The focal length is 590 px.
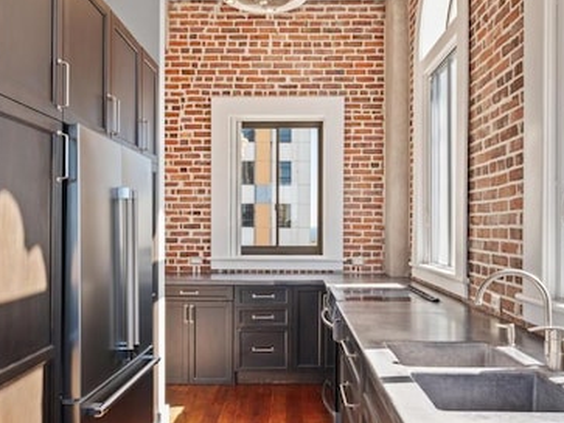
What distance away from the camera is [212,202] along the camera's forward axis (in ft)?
17.4

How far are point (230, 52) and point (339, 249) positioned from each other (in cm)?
203

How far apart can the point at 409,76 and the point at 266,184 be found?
5.15 ft

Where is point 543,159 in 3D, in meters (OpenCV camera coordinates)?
(1.02, -0.20, 2.30)

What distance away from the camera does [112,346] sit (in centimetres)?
240

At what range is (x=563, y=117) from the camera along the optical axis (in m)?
2.27

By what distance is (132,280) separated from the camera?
2584 millimetres

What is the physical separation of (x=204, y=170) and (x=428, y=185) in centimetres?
201

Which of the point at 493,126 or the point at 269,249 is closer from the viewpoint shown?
the point at 493,126

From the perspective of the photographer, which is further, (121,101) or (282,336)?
(282,336)

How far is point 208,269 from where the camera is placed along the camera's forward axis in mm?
5314

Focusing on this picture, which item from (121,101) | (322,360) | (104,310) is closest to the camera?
(104,310)

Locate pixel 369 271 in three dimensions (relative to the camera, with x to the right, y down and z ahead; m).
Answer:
(0.79, 0.54, 5.29)

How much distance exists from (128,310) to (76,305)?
50cm

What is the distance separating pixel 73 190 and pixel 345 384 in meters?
1.68

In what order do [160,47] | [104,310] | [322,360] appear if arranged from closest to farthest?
[104,310] → [160,47] → [322,360]

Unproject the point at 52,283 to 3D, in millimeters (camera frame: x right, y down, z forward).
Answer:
(-774, 244, 1980)

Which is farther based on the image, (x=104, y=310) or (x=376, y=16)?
(x=376, y=16)

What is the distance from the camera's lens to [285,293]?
15.3 ft

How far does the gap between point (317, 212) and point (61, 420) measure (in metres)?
3.60

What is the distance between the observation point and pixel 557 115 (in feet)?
7.49

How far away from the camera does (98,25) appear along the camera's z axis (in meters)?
2.41

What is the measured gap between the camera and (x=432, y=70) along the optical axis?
169 inches
